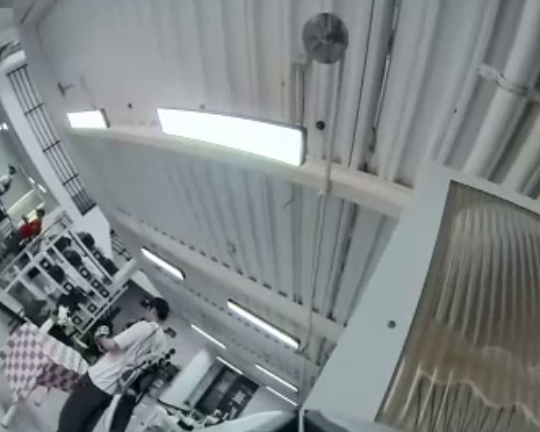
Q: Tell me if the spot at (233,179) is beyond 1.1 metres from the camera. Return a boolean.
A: True
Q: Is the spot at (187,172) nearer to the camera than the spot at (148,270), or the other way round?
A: The spot at (187,172)
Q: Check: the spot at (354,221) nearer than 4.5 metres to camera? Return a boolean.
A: True
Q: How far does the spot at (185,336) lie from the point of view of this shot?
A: 5.13 metres
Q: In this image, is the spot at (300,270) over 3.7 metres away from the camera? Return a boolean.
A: False
